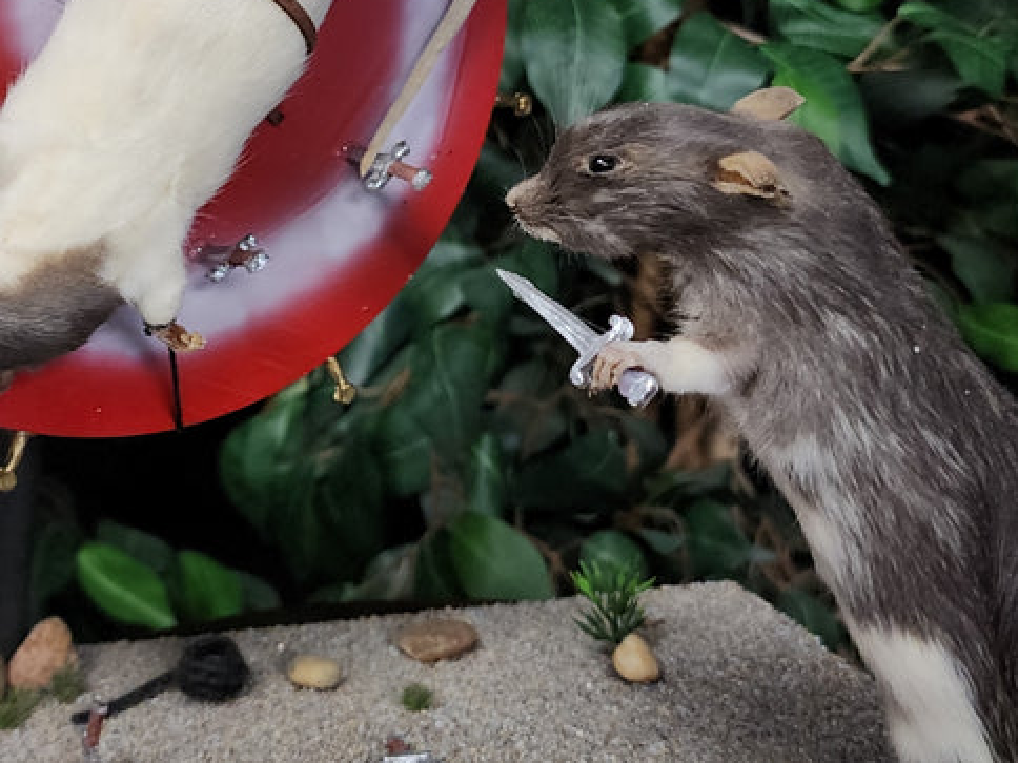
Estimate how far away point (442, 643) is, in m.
0.461
